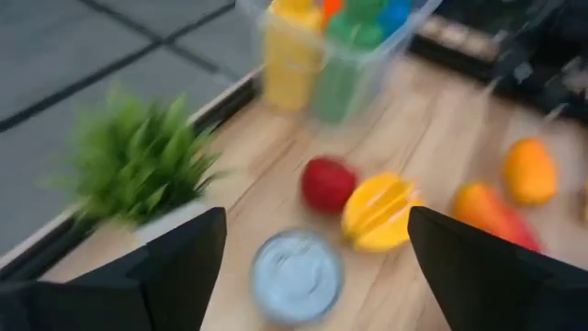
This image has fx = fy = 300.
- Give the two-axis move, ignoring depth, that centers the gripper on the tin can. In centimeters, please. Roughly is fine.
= left by 1, then down by 13
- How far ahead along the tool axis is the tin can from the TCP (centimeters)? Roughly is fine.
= 13
